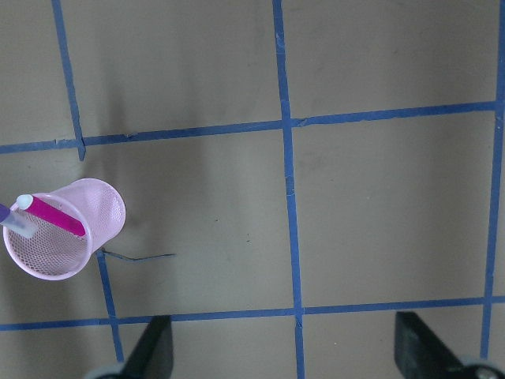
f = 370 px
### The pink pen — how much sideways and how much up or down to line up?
0.218 meters to the left, 0.026 meters up

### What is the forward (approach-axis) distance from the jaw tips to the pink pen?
Around 0.177 meters

